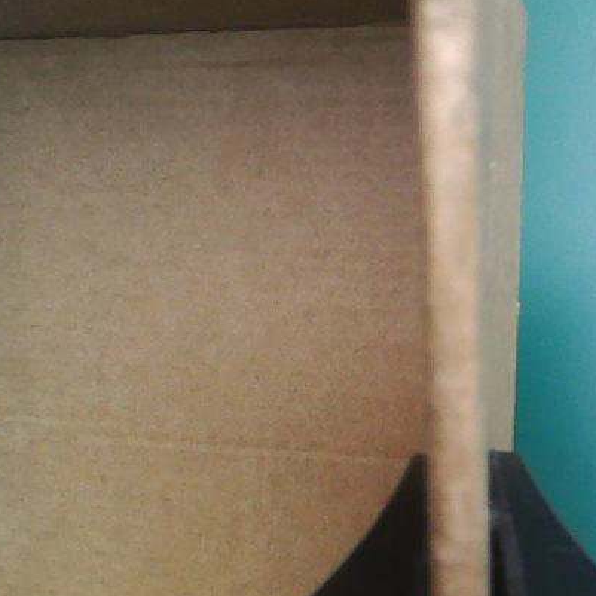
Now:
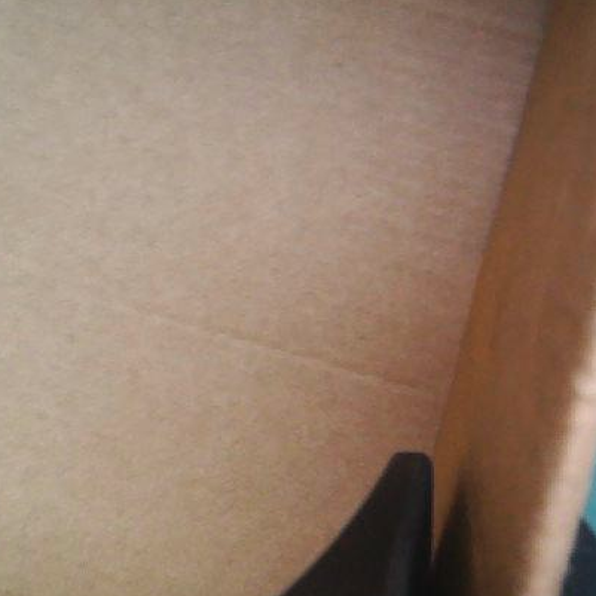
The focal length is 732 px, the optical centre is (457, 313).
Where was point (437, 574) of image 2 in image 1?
moved
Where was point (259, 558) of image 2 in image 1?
out of view
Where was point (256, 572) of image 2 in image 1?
out of view
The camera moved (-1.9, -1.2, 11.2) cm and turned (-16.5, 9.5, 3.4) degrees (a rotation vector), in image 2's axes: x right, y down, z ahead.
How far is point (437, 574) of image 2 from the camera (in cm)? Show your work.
Same point in image 1: it moved, so can't triangulate
Depth ≈ 11.6 cm
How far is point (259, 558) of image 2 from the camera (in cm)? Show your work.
Same point in image 1: out of view, so can't triangulate
Depth ≈ 17.4 cm
